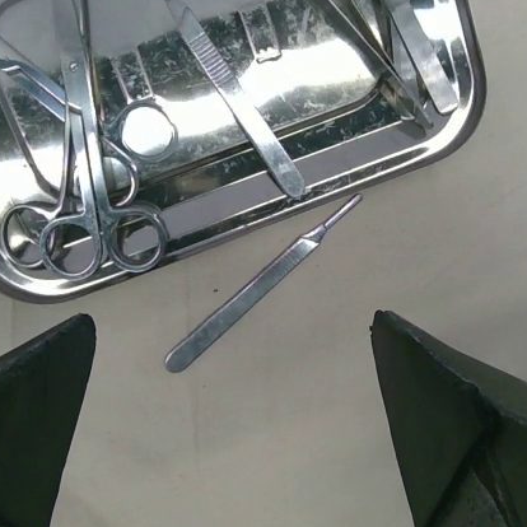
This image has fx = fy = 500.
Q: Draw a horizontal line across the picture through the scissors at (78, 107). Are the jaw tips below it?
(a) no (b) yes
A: b
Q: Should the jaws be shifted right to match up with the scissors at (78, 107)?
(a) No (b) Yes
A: a
